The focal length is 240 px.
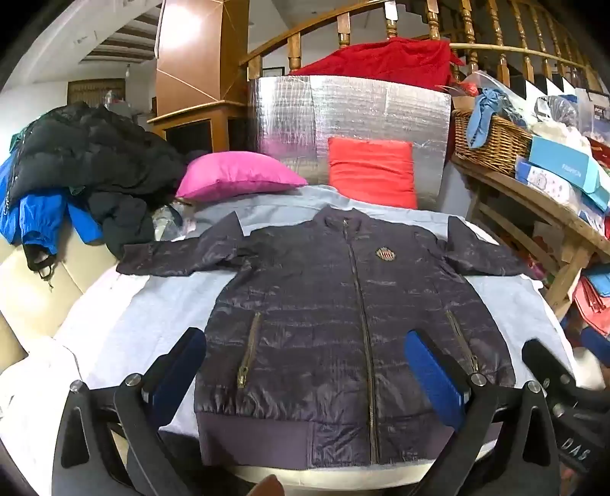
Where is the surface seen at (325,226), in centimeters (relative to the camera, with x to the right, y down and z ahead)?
(4.6, -7.7, 50.9)

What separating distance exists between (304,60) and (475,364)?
1.214m

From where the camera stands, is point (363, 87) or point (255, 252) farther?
point (363, 87)

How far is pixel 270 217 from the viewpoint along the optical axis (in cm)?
55.8

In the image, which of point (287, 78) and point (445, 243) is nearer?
point (445, 243)

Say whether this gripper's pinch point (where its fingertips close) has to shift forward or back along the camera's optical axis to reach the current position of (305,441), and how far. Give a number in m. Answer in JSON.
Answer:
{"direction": "forward", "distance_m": 0.058}

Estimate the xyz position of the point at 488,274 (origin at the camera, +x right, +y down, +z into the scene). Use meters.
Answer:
(0.428, 0.030, 0.423)

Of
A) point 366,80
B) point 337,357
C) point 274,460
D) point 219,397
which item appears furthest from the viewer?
point 366,80

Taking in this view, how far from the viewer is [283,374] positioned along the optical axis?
237 millimetres

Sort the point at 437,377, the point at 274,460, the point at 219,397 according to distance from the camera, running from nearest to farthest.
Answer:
the point at 437,377 → the point at 274,460 → the point at 219,397

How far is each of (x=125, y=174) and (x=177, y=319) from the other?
0.418 m

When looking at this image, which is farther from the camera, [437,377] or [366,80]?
[366,80]

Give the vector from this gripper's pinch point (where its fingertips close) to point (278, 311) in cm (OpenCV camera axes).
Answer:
(-3.4, 3.2, 17.9)

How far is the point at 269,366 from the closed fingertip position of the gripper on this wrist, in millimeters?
145

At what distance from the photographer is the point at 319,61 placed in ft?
2.554

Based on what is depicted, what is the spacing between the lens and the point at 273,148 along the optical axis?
1.081m

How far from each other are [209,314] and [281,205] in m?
0.367

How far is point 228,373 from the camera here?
23.5 cm

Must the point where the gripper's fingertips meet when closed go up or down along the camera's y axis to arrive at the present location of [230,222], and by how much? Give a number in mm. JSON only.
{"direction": "up", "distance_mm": 110}

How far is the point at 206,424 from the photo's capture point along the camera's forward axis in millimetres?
189

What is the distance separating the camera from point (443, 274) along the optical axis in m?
0.391

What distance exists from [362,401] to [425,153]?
3.719 feet

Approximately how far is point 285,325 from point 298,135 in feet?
3.319

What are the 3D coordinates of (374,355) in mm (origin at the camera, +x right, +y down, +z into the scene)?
(82, 110, 255)

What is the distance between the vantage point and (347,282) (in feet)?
1.186

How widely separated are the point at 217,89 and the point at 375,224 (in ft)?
2.545

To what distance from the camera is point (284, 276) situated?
370 millimetres
